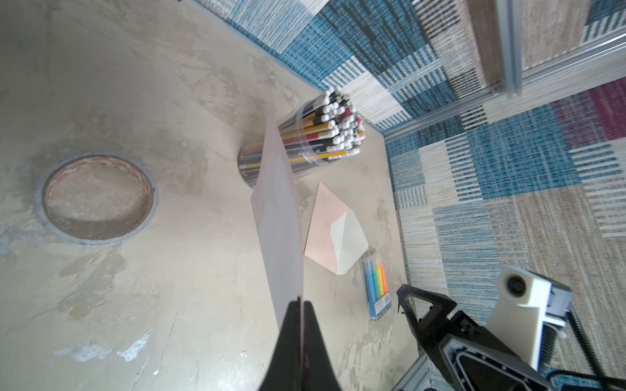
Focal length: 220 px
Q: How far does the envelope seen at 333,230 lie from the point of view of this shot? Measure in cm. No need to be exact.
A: Close to 50 cm.
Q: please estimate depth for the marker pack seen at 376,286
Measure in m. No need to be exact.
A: Roughly 0.55 m.
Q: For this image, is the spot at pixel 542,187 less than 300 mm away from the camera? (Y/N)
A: N
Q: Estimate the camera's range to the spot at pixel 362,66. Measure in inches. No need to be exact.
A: I'd estimate 23 in.
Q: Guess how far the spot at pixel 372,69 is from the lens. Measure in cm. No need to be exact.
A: 58 cm or so.
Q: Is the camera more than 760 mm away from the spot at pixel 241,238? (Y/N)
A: N
